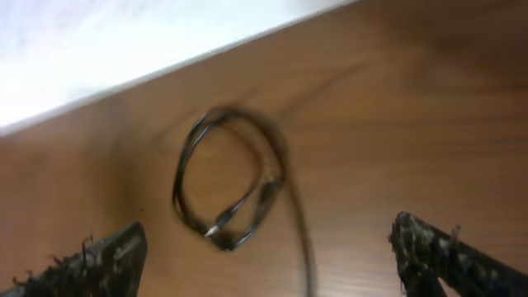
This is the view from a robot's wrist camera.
The coil at 231,177, left of the hand or right of it?
left

Compute the distance between the fingertips and the pale wall strip at 124,49. Round it.
about 33cm

Along the tool's pointing axis, how far past the tip is the coil at 231,177? Round it.
about 20cm

